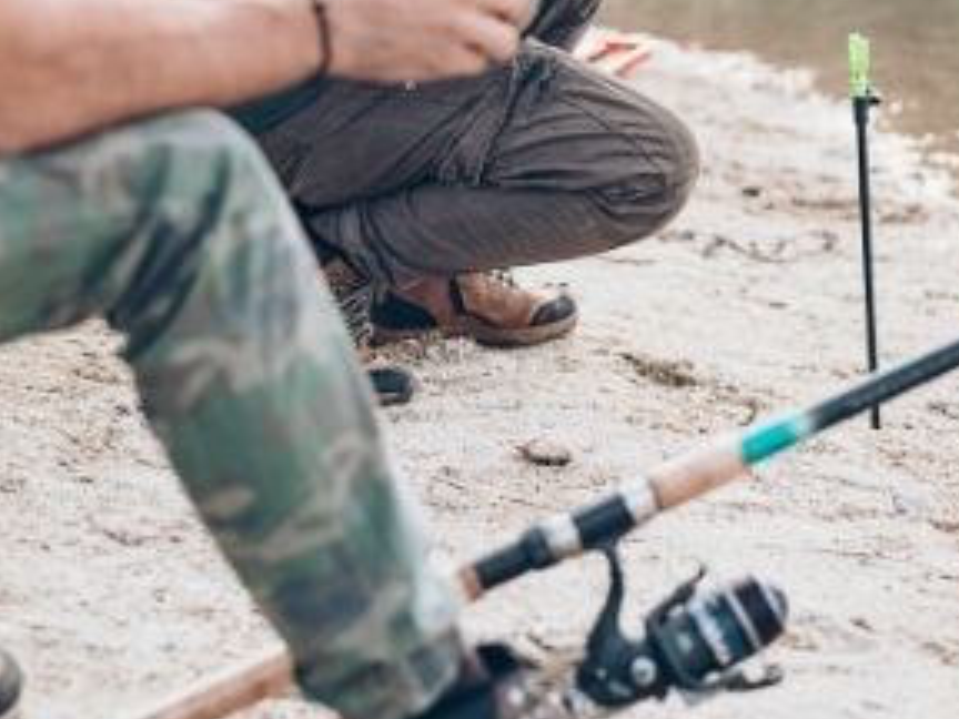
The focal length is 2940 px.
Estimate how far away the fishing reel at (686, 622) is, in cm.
264.1
